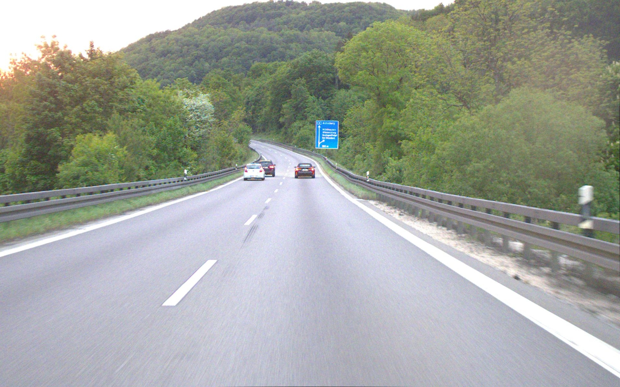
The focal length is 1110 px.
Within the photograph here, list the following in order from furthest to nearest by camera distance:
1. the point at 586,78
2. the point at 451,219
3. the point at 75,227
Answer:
1. the point at 586,78
2. the point at 451,219
3. the point at 75,227

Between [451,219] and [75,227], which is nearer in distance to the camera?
[75,227]

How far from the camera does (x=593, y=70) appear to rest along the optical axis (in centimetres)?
6726

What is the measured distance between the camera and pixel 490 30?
77.5m

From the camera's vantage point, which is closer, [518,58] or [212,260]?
[212,260]

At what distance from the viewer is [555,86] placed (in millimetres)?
75686

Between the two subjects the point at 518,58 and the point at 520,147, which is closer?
the point at 520,147

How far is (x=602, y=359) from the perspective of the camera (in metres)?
9.19

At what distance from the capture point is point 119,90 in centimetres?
7332

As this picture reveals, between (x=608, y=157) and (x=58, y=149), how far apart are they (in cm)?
3466

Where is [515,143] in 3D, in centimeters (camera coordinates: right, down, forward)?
(1144, -256, 6107)

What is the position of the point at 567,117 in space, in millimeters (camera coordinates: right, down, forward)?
(14193, -3902, 60592)

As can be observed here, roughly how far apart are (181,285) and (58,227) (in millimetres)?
12674

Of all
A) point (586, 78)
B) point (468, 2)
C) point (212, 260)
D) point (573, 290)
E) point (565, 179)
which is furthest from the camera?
point (468, 2)

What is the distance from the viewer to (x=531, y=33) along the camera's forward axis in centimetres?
7828

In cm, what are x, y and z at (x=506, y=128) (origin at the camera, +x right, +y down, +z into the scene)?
(1109, -338, 6184)

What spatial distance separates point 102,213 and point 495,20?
50.5 m

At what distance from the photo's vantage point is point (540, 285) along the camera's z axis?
15.1 meters

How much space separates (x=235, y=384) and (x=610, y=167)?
2153 inches

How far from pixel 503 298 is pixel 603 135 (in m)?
48.8

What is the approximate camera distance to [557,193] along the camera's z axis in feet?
200

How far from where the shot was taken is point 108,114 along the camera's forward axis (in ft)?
232

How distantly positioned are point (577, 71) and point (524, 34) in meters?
5.97
